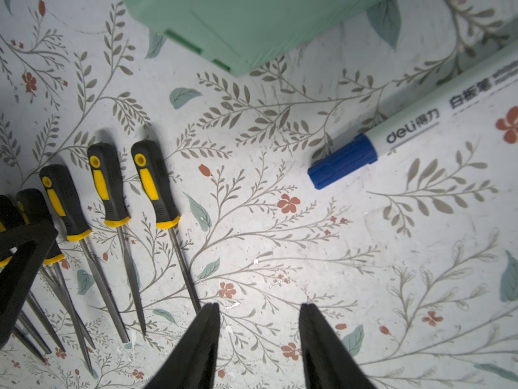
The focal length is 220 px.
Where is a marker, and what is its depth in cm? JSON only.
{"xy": [470, 89], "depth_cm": 10.4}
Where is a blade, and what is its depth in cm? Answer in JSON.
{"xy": [129, 266], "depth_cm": 19.6}
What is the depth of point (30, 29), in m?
0.158
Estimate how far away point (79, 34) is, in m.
0.151
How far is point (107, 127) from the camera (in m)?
0.167
